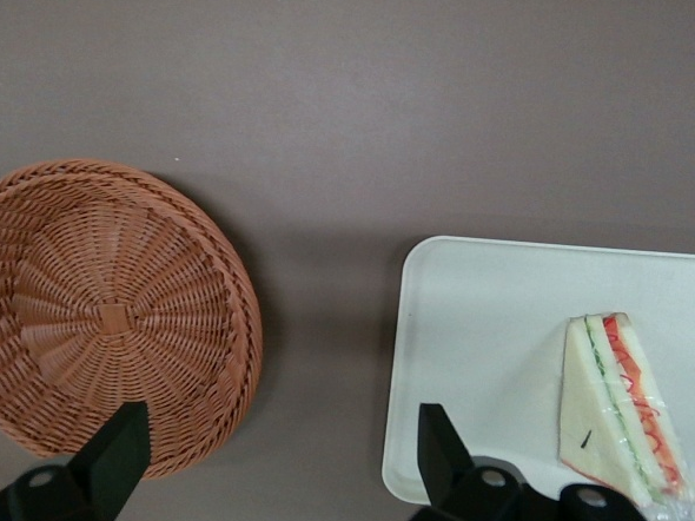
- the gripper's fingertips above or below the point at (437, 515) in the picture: Above.
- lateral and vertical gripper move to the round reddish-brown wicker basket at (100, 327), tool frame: Left: 0.196 m; down: 0.054 m.
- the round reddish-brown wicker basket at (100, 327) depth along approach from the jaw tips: 0.266 m.
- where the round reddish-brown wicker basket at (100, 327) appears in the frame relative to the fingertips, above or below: Above.
